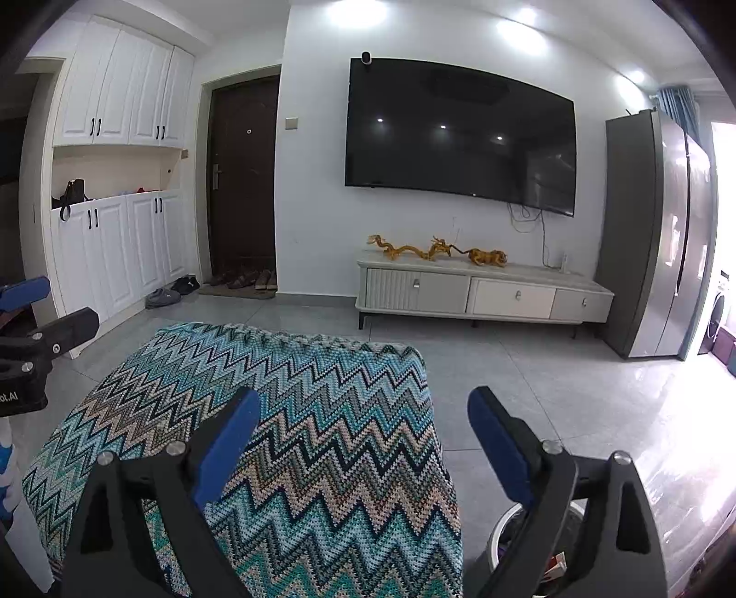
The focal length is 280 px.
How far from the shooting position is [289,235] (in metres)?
1.776

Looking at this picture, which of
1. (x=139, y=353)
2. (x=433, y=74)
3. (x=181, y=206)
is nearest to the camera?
(x=139, y=353)

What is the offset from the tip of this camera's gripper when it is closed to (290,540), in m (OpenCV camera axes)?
(-0.073, 0.187, 0.070)

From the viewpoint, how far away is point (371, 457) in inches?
12.29

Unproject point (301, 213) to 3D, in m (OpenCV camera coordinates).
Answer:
(-0.396, -0.615, 1.705)

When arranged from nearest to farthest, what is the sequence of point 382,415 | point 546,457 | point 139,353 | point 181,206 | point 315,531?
point 546,457, point 315,531, point 382,415, point 139,353, point 181,206

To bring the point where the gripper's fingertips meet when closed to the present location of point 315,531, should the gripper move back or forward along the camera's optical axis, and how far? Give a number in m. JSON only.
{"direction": "forward", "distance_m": 0.084}

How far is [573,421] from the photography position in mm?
890

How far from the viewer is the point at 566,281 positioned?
1.496m

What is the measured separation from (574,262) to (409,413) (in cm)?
201.8

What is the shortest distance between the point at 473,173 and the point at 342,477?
1.703 meters

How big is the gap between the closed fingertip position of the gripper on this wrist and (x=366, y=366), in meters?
0.369

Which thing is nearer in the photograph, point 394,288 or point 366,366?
point 366,366

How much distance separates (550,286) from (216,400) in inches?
69.49

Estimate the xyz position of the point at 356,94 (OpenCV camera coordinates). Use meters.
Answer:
(-0.043, -1.279, 1.318)

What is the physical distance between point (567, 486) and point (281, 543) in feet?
0.866

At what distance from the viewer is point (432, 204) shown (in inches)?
62.88

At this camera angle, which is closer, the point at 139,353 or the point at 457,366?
the point at 139,353

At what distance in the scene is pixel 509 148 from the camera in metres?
1.374

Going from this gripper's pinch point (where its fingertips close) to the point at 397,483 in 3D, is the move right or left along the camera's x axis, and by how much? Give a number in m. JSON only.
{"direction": "right", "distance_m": 0.036}

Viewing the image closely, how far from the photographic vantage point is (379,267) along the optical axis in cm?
150.1

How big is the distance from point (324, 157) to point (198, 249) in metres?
1.562

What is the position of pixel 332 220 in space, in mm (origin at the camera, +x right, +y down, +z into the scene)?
(-194, -556, 1693)

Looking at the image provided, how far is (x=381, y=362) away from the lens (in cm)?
50.4

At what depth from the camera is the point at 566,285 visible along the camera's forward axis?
4.747 feet

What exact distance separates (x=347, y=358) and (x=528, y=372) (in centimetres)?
116.6
